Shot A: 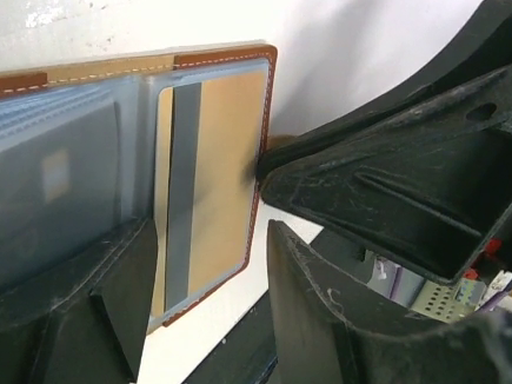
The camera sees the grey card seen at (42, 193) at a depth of 0.11 meters.
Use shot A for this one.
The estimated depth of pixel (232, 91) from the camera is 0.16 meters.
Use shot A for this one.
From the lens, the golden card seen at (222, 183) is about 0.17 meters away.
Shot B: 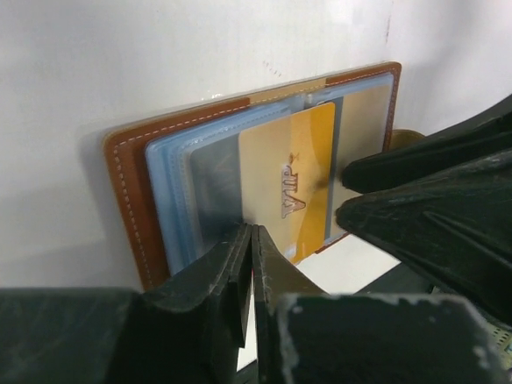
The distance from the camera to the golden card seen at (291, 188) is 0.16 meters.
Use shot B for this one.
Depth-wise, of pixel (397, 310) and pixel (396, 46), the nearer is pixel (397, 310).
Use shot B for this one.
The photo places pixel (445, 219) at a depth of 0.13 meters.
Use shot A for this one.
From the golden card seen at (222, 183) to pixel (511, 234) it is 0.10 meters.
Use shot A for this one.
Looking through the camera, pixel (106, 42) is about 0.11 meters away.
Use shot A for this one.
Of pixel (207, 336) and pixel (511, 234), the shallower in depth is pixel (511, 234).
